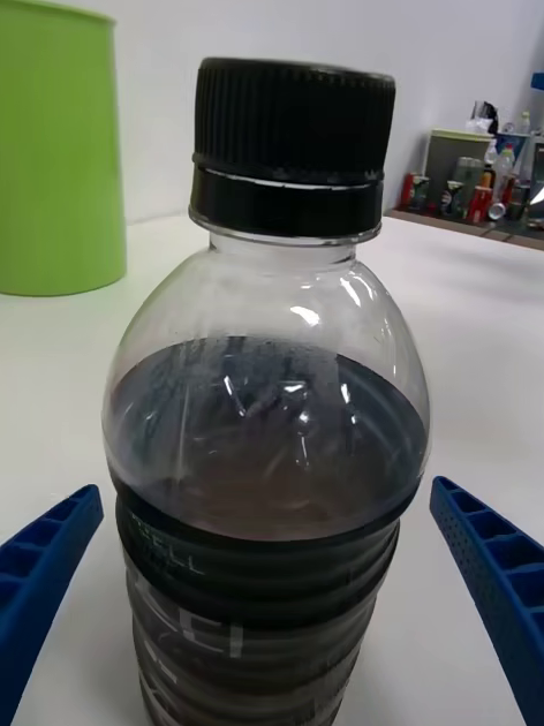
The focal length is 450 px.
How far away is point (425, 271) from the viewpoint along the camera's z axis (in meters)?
0.57

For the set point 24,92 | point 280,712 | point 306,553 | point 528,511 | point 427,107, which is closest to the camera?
point 306,553

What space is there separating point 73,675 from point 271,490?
0.13 m

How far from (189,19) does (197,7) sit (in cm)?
2.1

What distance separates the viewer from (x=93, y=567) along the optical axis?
0.621ft

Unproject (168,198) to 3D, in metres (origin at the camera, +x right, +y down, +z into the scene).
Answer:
(-0.155, -0.246, 0.678)

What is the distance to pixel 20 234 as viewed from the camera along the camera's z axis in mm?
386

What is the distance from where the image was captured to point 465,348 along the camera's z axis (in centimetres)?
38.9

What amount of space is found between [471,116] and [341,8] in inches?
45.53

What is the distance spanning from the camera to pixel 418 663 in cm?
16.4

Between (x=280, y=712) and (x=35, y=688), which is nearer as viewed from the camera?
(x=280, y=712)

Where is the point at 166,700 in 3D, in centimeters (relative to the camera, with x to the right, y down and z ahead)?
(-2.7, 8.7, 11.5)

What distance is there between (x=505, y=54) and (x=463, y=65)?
0.50 meters

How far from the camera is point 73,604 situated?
0.574 feet

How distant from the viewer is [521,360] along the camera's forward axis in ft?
1.24

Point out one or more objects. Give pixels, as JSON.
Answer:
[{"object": "dark label band", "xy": [255, 572]}]

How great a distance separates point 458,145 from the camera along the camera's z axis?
146.7cm

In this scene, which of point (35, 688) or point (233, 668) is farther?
point (35, 688)
